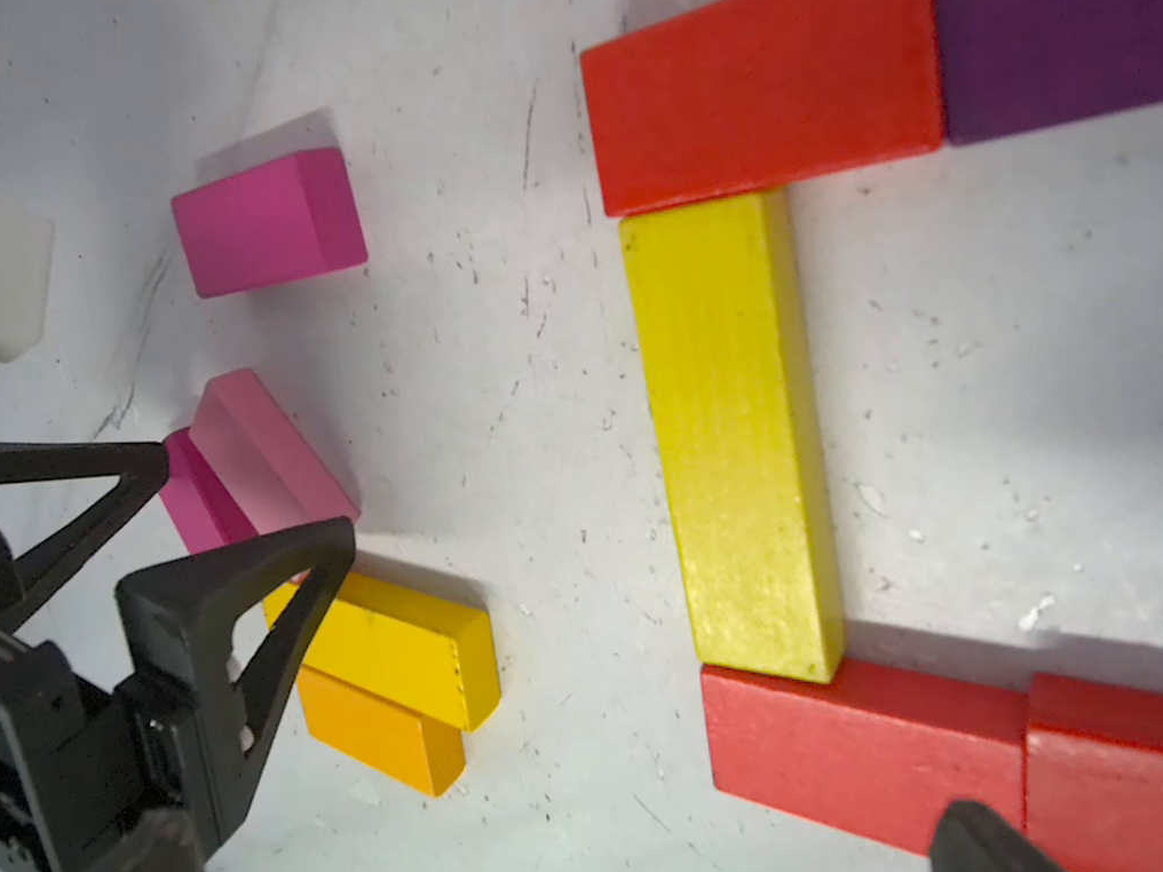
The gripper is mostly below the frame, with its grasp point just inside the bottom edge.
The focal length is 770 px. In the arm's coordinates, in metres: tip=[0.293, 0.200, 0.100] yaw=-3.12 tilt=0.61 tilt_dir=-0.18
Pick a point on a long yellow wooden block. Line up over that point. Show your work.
Long yellow wooden block: pixel (735, 442)
Spot straight below the gripper: (773, 579)
Gap right in the image ≈ -0.009 m
Gap up in the image ≈ 0.025 m
Image right, in the arm's axes = (cos(yaw), sin(yaw)) = (cos(-3.12), sin(-3.12)) = (-1.000, -0.022)
Image up, in the arm's axes = (-sin(yaw), cos(yaw)) = (0.022, -1.000)
Move = gap right · image right + gap up · image up = -0.009 · (-1.000, -0.022) + 0.025 · (0.022, -1.000) = (0.010, -0.025) m
Goal = tip + move = (0.293, 0.200) + (0.010, -0.025) = (0.303, 0.175) m
Distance to move = √(0.010² + (-0.025)²) = 0.027 m
Lined up to begin with (within 0.02 m)? 0.027 ≥ 0.02, so no
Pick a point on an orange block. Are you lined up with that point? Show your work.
Orange block: pixel (381, 734)
Spot straight below the gripper: (773, 579)
Gap right in the image ≈ -0.118 m
Gap up in the image ≈ -0.094 m
Image right, in the arm's axes = (cos(yaw), sin(yaw)) = (cos(-3.12), sin(-3.12)) = (-1.000, -0.022)
Image up, in the arm's axes = (-sin(yaw), cos(yaw)) = (0.022, -1.000)
Move = gap right · image right + gap up · image up = -0.118 · (-1.000, -0.022) + (-0.094) · (0.022, -1.000) = (0.116, 0.097) m
Goal = tip + move = (0.293, 0.200) + (0.116, 0.097) = (0.409, 0.297) m
Distance to move = √(0.116² + 0.097²) = 0.151 m
Lined up (within 0.02 m)? 0.151 ≥ 0.02, so no
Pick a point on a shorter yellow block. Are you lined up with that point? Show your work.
Shorter yellow block: pixel (414, 640)
Spot straight below the gripper: (773, 579)
Gap right in the image ≈ -0.100 m
Gap up in the image ≈ -0.054 m
Image right, in the arm's axes = (cos(yaw), sin(yaw)) = (cos(-3.12), sin(-3.12)) = (-1.000, -0.022)
Image up, in the arm's axes = (-sin(yaw), cos(yaw)) = (0.022, -1.000)
Move = gap right · image right + gap up · image up = -0.100 · (-1.000, -0.022) + (-0.054) · (0.022, -1.000) = (0.099, 0.056) m
Goal = tip + move = (0.293, 0.200) + (0.099, 0.056) = (0.392, 0.256) m
Distance to move = √(0.099² + 0.056²) = 0.114 m
Lined up (within 0.02 m)? 0.114 ≥ 0.02, so no
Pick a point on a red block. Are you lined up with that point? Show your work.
Red block: pixel (762, 78)
Spot straight below the gripper: (773, 579)
Gap right in the image ≈ -0.009 m
Gap up in the image ≈ 0.084 m
Image right, in the arm's axes = (cos(yaw), sin(yaw)) = (cos(-3.12), sin(-3.12)) = (-1.000, -0.022)
Image up, in the arm's axes = (-sin(yaw), cos(yaw)) = (0.022, -1.000)
Move = gap right · image right + gap up · image up = -0.009 · (-1.000, -0.022) + 0.084 · (0.022, -1.000) = (0.011, -0.084) m
Goal = tip + move = (0.293, 0.200) + (0.011, -0.084) = (0.304, 0.116) m
Distance to move = √(0.011² + (-0.084)²) = 0.085 m
Lined up (within 0.02 m)? 0.085 ≥ 0.02, so no
